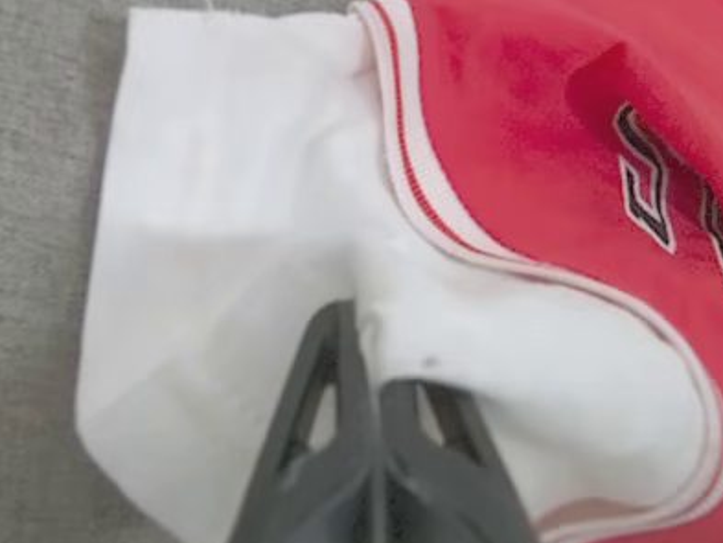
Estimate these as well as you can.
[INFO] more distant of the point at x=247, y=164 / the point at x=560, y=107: the point at x=560, y=107
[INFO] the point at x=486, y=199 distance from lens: 18.9 cm
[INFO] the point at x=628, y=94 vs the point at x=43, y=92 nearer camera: the point at x=43, y=92
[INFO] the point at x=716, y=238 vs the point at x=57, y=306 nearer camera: the point at x=57, y=306
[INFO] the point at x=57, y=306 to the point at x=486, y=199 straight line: 8.9 cm
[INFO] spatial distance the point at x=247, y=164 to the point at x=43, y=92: 3.5 cm
